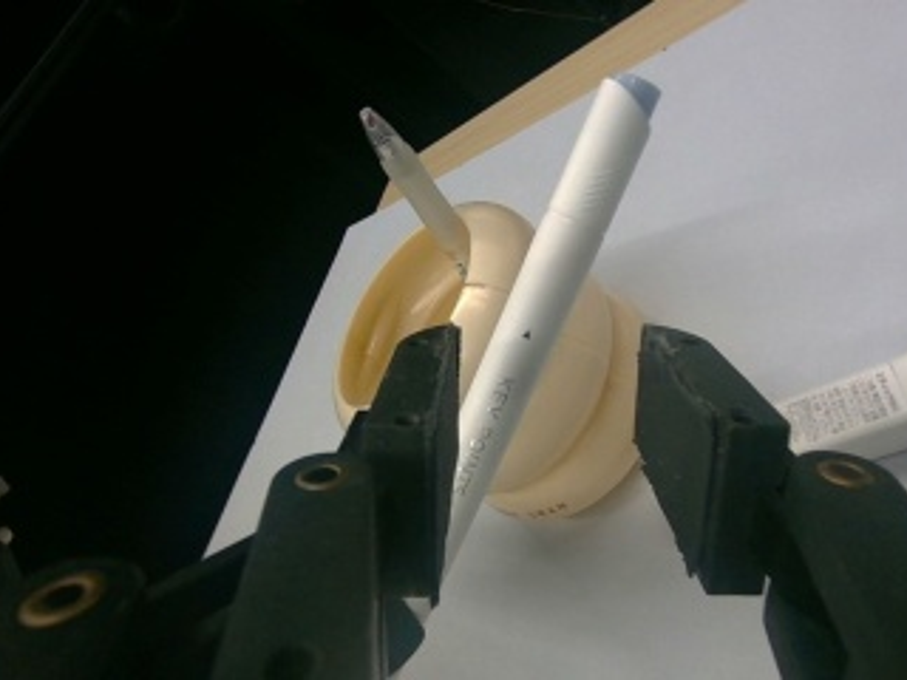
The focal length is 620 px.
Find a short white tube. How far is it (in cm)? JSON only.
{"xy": [880, 406], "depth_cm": 16.2}
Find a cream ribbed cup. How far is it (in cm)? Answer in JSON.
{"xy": [576, 412], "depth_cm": 20.8}
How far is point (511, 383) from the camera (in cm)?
11.3
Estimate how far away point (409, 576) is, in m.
0.07
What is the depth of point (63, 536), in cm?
99.7
